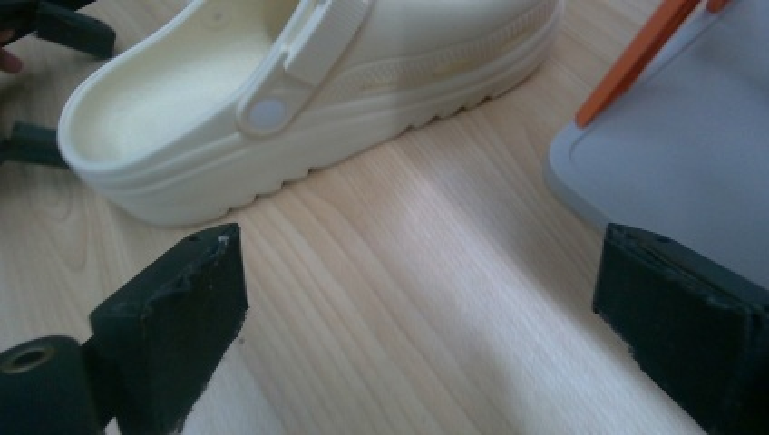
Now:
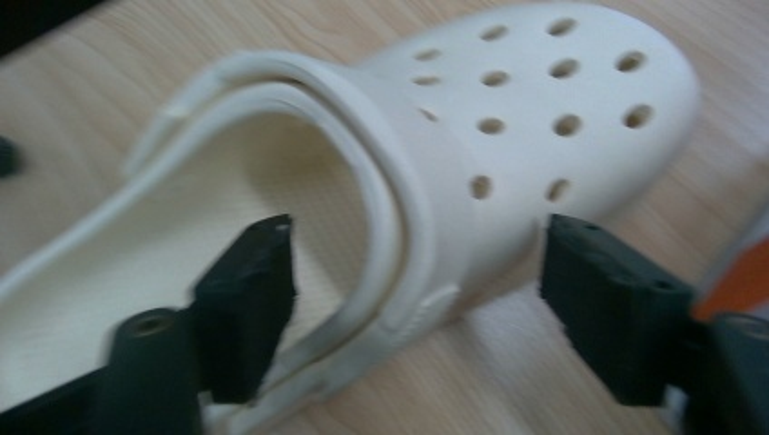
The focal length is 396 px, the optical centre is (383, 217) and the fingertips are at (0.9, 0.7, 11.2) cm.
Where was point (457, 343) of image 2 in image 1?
[408, 149]
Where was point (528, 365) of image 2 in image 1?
[459, 163]
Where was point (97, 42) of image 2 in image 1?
out of view
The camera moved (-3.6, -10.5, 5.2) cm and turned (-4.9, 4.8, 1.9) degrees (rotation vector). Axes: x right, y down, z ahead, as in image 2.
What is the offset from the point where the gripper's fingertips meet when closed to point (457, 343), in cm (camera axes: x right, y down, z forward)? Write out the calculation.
In image 1: (408, 149)
Lens distortion: small
With the camera's turn undone = (408, 149) rotated by (4.9, -4.8, -1.9) degrees = (372, 113)
Parallax in y = 113 − 343 = -230 px
Pixels from centre = 113 − 217 = -104 px
Depth = (focal length × move down − pixels from centre × move ahead) / parallax = (396 × (-10.5) − (-104) × 5.2) / (-230) = (-4158 − (-540.8)) / (-230) = -3617.2 / (-230) = 15.7 cm
Right of the camera = (x − centre x) × depth / focal length = (457 − 383) × 15.7 / 396 = 2.9 cm
Down from the camera = (y − centre y) × depth / focal length = (343 − 217) × 15.7 / 396 = 5.0 cm
Offset = (right, down, depth) − fingertips = (2.9, 5.0, 15.7) − (0.9, 0.7, 11.2) = (2.0, 4.3, 4.5) cm
Would the fingertips close on that exact spot? no
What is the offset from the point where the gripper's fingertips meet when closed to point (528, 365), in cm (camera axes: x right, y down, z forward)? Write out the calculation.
In image 1: (459, 163)
Lens distortion: small
With the camera's turn undone = (459, 163) rotated by (4.9, -4.8, -1.9) degrees = (424, 127)
Parallax in y = 127 − 365 = -238 px
Pixels from centre = 127 − 217 = -90 px
Depth = (focal length × move down − pixels from centre × move ahead) / parallax = (396 × (-10.5) − (-90) × 5.2) / (-238) = (-4158 − (-468)) / (-238) = -3690 / (-238) = 15.5 cm
Right of the camera = (x − centre x) × depth / focal length = (528 − 383) × 15.5 / 396 = 5.7 cm
Down from the camera = (y − centre y) × depth / focal length = (365 − 217) × 15.5 / 396 = 5.8 cm
Offset = (right, down, depth) − fingertips = (5.7, 5.8, 15.5) − (0.9, 0.7, 11.2) = (4.8, 5.1, 4.3) cm
Would the fingertips close on that exact spot? no
